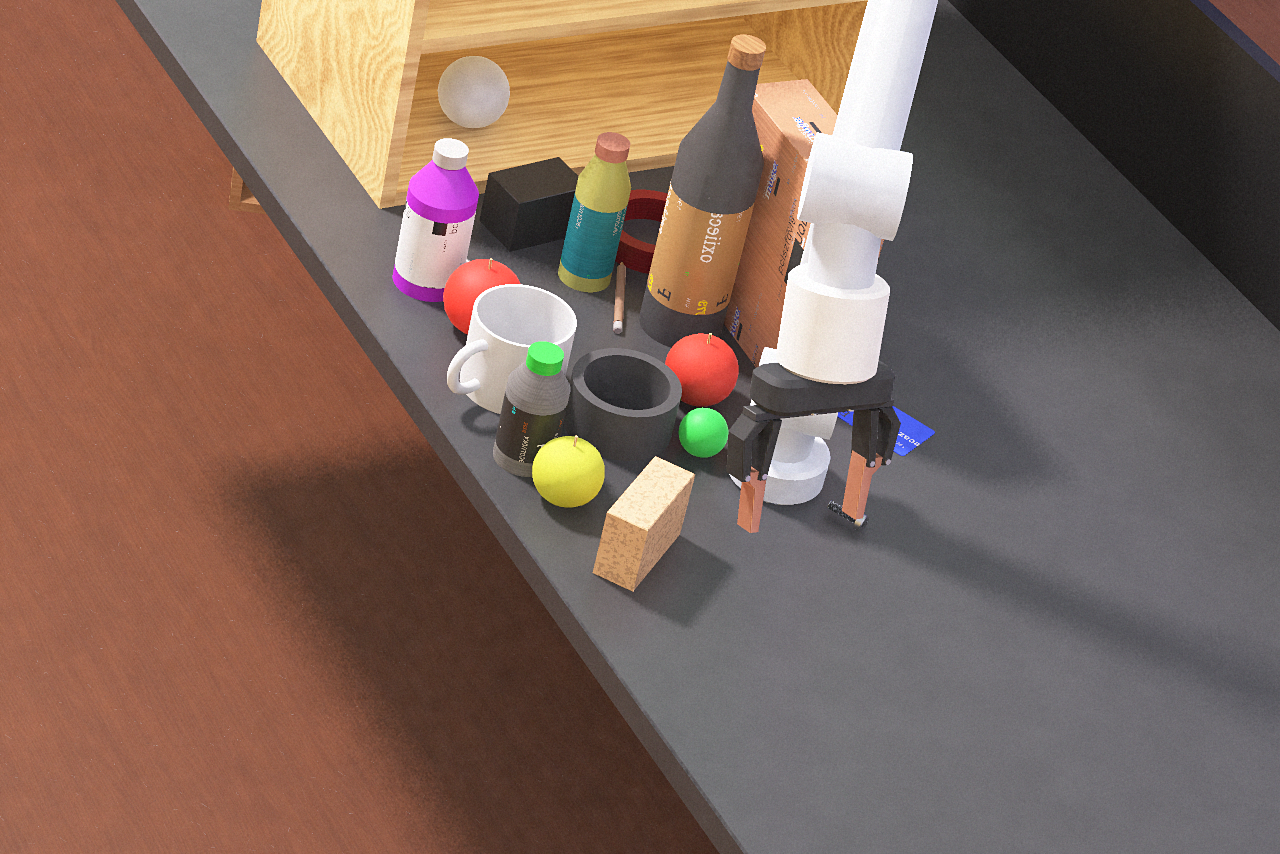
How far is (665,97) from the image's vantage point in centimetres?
335.3

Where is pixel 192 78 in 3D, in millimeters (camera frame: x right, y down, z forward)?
(-427, -333, 3249)

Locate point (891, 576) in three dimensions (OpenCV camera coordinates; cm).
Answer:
(21.1, 12.5, 285.5)

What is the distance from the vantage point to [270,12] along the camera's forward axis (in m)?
3.280

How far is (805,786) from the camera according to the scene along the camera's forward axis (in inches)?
103.63

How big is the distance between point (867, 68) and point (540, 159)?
80.1 centimetres

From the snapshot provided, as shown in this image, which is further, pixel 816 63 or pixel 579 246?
pixel 816 63

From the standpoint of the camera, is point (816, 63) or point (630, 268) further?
point (816, 63)

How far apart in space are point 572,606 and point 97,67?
2.047m

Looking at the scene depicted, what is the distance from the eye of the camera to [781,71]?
343.4cm

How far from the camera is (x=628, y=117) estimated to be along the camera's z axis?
10.865ft

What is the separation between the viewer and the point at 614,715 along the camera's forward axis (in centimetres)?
375.8

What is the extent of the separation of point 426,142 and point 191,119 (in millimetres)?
1375

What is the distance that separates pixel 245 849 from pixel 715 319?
2.755ft

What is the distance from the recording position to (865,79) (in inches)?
96.93

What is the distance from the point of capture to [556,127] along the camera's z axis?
3273mm

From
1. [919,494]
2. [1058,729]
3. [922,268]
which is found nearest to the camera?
[1058,729]

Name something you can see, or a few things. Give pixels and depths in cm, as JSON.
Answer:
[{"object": "ball", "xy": [703, 432], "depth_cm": 290.5}, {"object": "bottle", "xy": [436, 223], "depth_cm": 298.5}]
